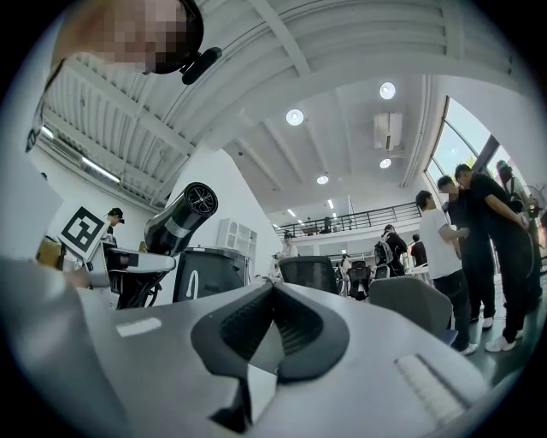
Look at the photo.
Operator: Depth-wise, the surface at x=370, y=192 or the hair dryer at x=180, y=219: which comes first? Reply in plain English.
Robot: the hair dryer at x=180, y=219
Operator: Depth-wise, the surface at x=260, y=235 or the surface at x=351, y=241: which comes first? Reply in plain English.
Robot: the surface at x=260, y=235
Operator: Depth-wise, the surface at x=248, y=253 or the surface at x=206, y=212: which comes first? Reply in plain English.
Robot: the surface at x=206, y=212
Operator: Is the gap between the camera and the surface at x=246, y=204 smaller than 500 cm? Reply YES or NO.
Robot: YES
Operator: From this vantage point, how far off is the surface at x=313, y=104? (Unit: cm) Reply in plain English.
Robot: It's 348 cm away.
